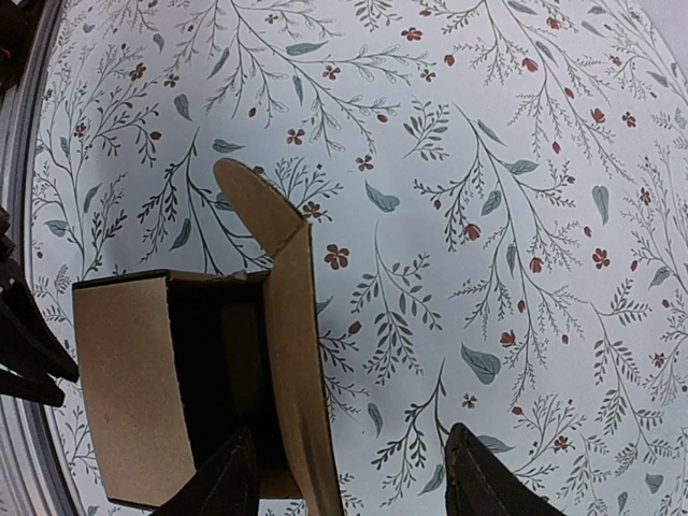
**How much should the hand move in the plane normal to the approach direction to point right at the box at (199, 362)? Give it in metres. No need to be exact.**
left: 0.10 m, down: 0.07 m

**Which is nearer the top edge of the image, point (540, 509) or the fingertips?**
the fingertips

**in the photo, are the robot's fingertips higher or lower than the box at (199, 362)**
lower

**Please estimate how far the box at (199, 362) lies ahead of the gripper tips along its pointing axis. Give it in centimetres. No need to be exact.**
approximately 11 cm

